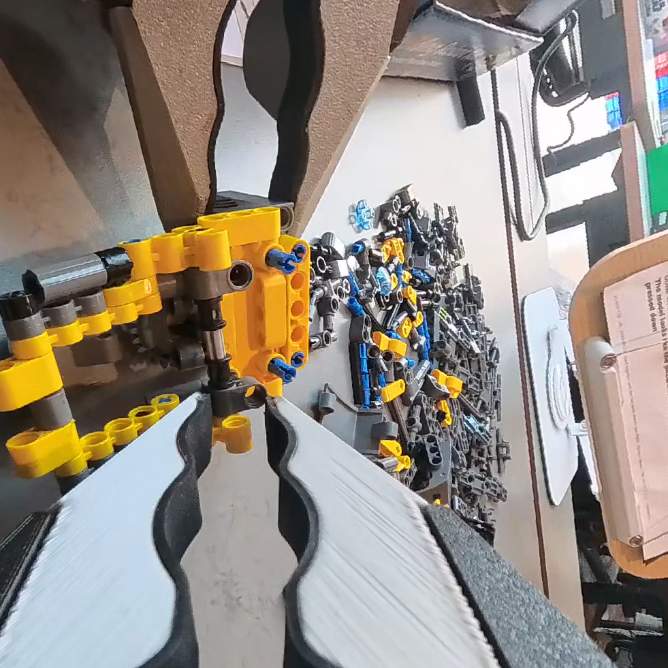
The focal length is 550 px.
**Question:** Please determine how far apart the small grey connector at <231, 398> and pixel <62, 481> are. In m, please.
**Answer:** About 0.049 m

**Question:** dist pixel <340, 28> to pixel <293, 22>? In m, please.
**Answer:** About 0.014 m

**Question:** does pixel <75, 464> exceed 0.09 m in distance from the camera
True or false?
**Answer:** True

**Question:** Need depth of the small grey connector at <231, 398> from the camera. In m, please.
**Answer:** About 0.144 m

**Question:** In terms of distance to the camera, which is greater: pixel <93, 565> or pixel <62, 481>?
**Answer:** Pixel <62, 481>

**Question:** What depth does the camera see pixel <98, 134> at? In m, please.
**Answer:** About 0.182 m

